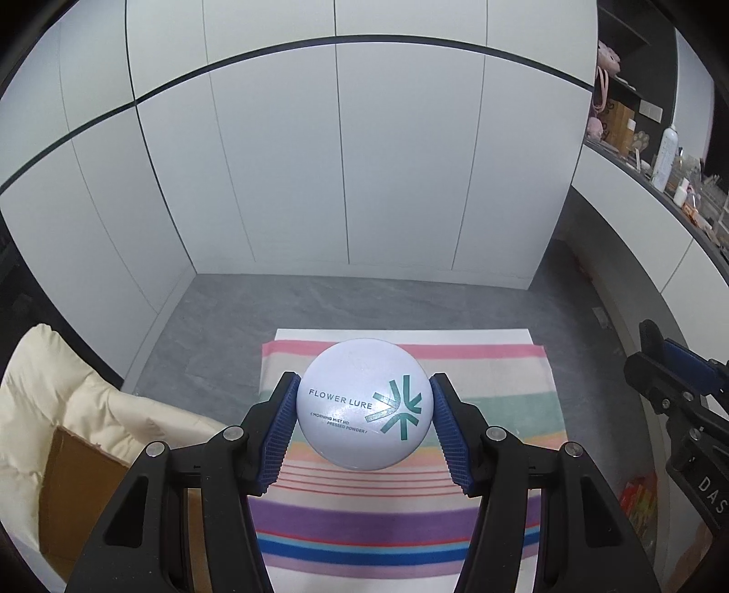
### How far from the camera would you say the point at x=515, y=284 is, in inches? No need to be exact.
49

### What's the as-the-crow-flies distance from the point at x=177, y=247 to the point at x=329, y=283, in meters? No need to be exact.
0.85

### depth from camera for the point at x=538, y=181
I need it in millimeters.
841

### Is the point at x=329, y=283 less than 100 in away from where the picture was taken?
Yes

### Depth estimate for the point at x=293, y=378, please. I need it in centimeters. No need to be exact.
11

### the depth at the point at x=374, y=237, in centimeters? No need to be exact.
115

